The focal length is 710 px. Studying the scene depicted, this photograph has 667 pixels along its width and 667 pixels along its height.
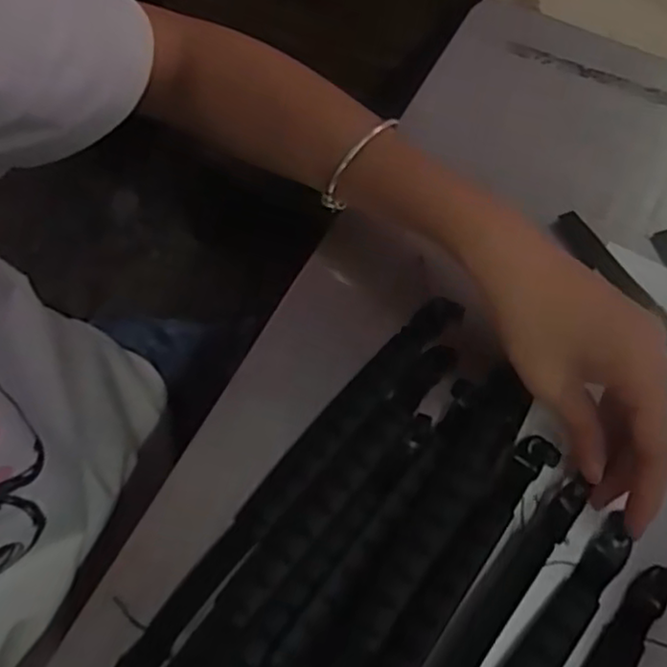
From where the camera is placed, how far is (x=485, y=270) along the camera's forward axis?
302 millimetres

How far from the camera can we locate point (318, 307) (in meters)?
0.409

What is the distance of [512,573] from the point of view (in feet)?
1.049

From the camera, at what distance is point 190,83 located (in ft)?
1.236

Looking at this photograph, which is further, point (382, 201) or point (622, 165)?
point (622, 165)

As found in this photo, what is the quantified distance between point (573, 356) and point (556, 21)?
0.278 metres

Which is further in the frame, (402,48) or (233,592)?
(402,48)

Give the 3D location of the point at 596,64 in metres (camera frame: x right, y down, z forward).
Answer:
(0.172, -0.175, 0.429)

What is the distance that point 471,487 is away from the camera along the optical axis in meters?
0.331

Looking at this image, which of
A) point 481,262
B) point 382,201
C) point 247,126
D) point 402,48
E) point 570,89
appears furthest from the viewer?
point 402,48

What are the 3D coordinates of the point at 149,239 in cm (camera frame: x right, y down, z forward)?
(-32.6, -17.3, 129.3)

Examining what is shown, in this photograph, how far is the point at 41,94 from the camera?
30.2 centimetres

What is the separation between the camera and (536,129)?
0.411m

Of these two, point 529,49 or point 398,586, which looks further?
point 529,49

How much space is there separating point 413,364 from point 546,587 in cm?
11.6

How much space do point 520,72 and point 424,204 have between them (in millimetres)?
178

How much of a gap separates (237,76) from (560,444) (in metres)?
0.249

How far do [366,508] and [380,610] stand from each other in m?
0.042

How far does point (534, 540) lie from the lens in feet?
1.062

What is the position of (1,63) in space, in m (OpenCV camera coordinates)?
(-0.131, -0.108, 0.284)

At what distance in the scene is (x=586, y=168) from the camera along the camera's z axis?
0.399 m

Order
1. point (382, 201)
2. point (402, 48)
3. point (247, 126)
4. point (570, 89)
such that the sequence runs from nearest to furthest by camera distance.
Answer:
point (382, 201) < point (247, 126) < point (570, 89) < point (402, 48)

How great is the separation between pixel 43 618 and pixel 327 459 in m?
0.161
